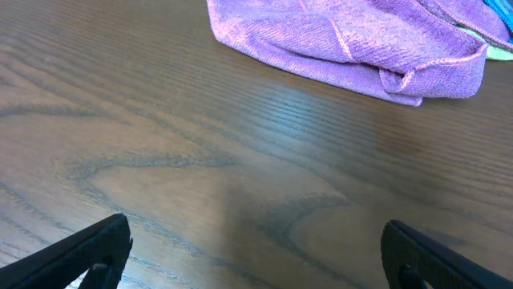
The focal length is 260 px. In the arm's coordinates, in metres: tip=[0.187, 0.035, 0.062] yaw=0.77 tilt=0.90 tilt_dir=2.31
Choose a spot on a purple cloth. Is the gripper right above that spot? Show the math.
Purple cloth: pixel (352, 40)
Spot straight below the gripper: (250, 253)
Gap right in the image ≈ 0.073 m
Gap up in the image ≈ 0.144 m
Image right, in the arm's axes = (cos(yaw), sin(yaw)) = (cos(0.77), sin(0.77)) = (0.718, 0.696)
Image up, in the arm's axes = (-sin(yaw), cos(yaw)) = (-0.696, 0.718)
Move = gap right × image right + gap up × image up = 0.073 × (0.718, 0.696) + 0.144 × (-0.696, 0.718) = (-0.048, 0.154) m
Target = tip + move = (0.187, 0.035) + (-0.048, 0.154) = (0.139, 0.189) m
Distance to move = √((-0.048)² + 0.154²) = 0.161 m
Lined up (within 0.02 m)? 0.161 ≥ 0.02, so no
